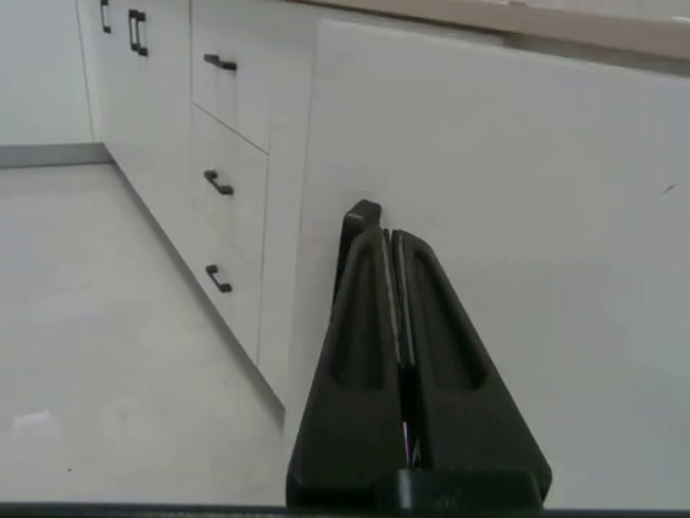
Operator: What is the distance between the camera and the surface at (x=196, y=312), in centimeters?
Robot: Looks like 133.3 cm.
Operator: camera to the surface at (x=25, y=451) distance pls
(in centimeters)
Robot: Approximately 88.1 cm.
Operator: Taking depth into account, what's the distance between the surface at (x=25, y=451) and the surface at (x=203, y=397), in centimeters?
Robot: Roughly 32.9 cm in a straight line.
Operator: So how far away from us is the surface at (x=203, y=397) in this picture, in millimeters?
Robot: Approximately 1051 mm.
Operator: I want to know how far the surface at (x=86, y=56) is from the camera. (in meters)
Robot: Roughly 2.027 m.
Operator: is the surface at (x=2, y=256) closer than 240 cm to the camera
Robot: Yes
